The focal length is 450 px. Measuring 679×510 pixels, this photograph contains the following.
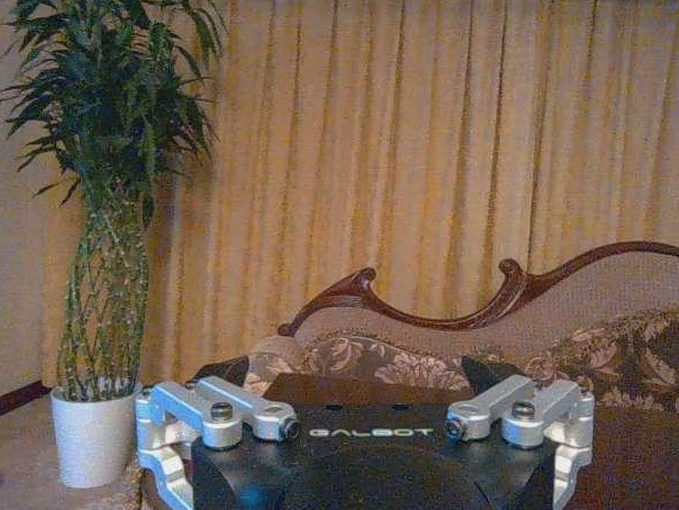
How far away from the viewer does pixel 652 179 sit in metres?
2.248

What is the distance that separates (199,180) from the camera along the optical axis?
2402 millimetres

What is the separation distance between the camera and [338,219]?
7.720 ft

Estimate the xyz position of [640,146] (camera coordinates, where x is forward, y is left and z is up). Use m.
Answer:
(2.246, -1.494, 0.541)

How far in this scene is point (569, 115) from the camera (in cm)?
226.5

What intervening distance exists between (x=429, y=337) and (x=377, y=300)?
0.252 metres

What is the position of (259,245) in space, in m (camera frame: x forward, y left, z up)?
(2.413, 0.429, 0.050)

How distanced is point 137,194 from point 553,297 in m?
1.698

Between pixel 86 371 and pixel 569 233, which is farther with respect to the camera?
pixel 569 233

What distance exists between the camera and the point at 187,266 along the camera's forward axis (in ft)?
7.951

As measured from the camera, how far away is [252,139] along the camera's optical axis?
2382 mm

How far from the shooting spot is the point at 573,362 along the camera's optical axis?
150.0 cm

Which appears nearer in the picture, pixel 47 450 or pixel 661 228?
pixel 47 450

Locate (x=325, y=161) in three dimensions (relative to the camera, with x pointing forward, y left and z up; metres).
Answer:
(2.360, 0.072, 0.490)

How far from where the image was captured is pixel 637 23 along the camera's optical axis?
2240 mm

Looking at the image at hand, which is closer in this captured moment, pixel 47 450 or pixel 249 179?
pixel 47 450

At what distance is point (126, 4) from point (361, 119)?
45.11 inches

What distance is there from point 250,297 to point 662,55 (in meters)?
2.404

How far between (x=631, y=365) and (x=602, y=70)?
1.545 meters

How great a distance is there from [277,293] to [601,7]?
218.5 centimetres

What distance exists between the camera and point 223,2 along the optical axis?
236.9 centimetres
